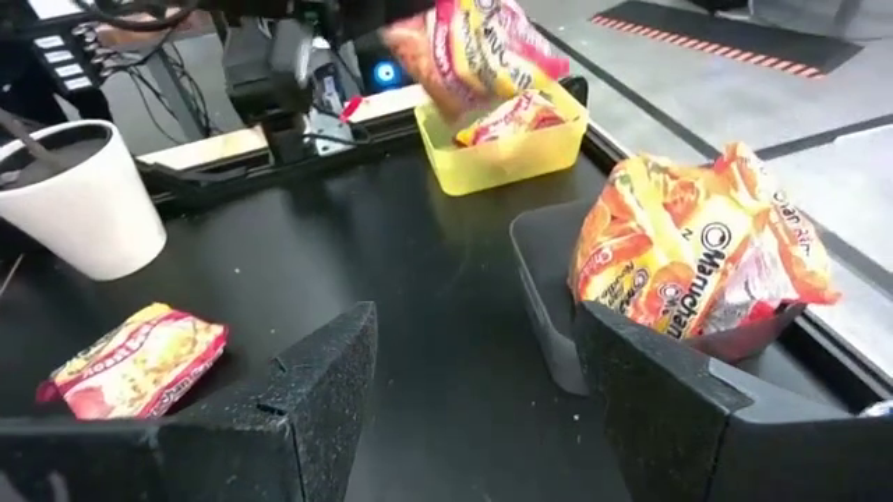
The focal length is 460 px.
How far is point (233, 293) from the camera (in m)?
0.465
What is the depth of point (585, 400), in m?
0.343
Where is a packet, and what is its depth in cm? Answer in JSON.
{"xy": [469, 48], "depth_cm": 31.9}
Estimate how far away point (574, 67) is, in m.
2.552
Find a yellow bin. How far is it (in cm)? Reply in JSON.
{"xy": [525, 155], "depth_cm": 51.6}
